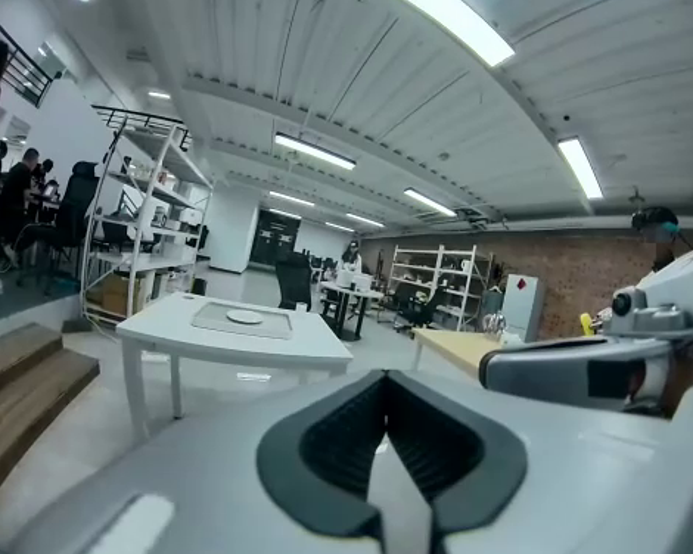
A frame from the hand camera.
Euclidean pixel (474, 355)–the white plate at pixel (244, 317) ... 4 feet
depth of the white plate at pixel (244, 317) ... 3 feet
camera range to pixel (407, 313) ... 13 feet
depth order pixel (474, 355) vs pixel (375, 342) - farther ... pixel (375, 342)
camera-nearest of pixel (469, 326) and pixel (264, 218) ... pixel (469, 326)
